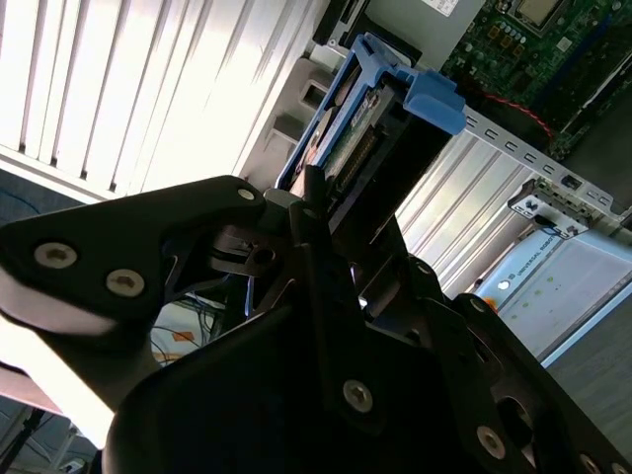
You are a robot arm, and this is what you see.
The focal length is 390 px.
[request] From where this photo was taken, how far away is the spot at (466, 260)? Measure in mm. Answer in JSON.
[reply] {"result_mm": 607}
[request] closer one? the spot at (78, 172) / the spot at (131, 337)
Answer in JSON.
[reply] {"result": "spot at (131, 337)"}
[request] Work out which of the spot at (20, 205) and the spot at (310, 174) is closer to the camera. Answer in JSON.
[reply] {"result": "spot at (310, 174)"}
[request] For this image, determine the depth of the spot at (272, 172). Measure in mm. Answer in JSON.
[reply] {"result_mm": 520}
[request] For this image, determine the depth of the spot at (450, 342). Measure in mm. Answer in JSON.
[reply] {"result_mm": 92}
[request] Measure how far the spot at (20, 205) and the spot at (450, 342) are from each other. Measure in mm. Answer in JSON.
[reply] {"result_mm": 1832}
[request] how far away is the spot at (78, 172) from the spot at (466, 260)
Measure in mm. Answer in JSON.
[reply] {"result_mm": 578}
